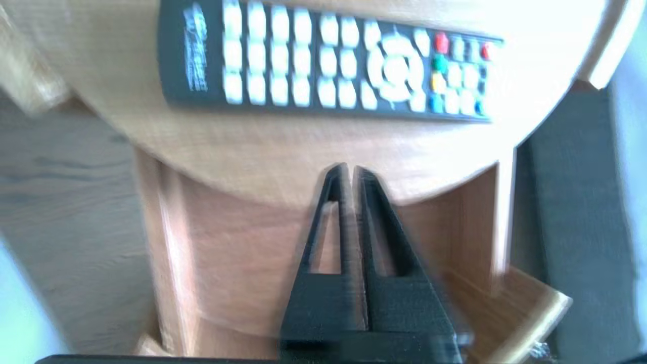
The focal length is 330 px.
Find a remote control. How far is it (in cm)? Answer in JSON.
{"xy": [266, 57], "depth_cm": 15.7}
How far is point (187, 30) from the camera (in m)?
0.147
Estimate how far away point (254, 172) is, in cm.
18.3
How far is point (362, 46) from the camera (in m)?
0.169
